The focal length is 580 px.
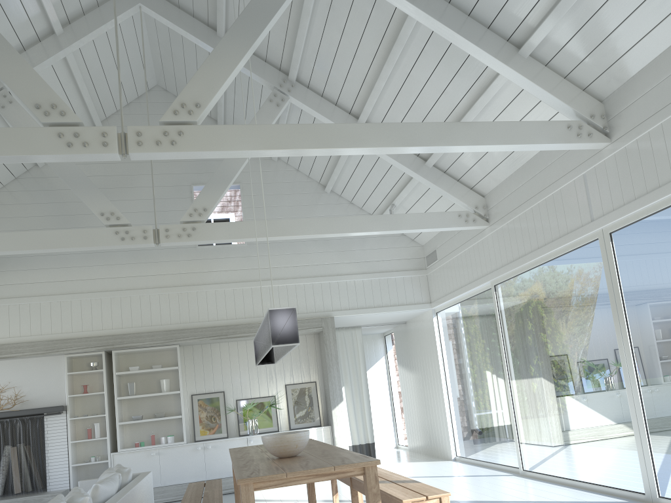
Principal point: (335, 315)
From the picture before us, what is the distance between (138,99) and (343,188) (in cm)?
346

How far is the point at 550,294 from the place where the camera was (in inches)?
241

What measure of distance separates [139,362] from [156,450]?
4.62 ft

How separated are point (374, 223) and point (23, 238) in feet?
12.7

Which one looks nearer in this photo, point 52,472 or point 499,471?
point 499,471

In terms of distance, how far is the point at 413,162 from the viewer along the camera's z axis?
7167mm

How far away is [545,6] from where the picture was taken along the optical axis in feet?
14.8

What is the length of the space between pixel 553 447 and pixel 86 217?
7.07 meters

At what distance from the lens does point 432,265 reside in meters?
9.14

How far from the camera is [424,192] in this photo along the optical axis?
8124 millimetres

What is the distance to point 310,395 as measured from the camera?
9.08 meters

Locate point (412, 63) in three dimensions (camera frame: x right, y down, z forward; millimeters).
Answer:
(775, -2529, 5818)

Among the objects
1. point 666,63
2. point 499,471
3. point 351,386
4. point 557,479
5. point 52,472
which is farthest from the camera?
point 351,386

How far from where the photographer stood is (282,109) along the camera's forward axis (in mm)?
6936

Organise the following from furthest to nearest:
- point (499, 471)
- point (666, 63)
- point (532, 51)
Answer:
point (499, 471)
point (532, 51)
point (666, 63)

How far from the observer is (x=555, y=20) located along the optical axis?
4488 mm

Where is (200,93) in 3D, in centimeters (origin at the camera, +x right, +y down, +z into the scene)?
(-101, -166, 433)

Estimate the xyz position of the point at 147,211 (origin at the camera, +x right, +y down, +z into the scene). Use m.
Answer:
(-2.84, -1.55, 8.71)

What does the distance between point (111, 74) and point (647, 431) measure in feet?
25.8

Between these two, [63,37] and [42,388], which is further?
[42,388]

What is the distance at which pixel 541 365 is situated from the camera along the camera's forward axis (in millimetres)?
6398

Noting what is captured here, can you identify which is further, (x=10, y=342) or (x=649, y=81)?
(x=10, y=342)

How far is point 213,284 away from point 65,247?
9.03ft
